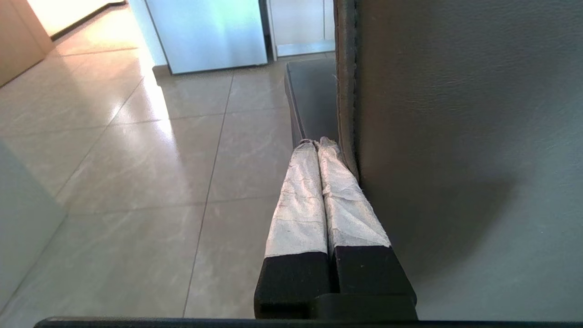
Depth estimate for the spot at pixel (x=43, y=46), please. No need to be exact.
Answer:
223 cm
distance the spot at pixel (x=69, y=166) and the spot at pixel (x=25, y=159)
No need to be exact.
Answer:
23 cm
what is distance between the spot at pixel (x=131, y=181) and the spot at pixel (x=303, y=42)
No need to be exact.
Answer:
137 cm
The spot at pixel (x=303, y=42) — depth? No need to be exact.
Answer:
191 cm
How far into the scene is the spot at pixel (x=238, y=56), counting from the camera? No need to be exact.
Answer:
182 cm
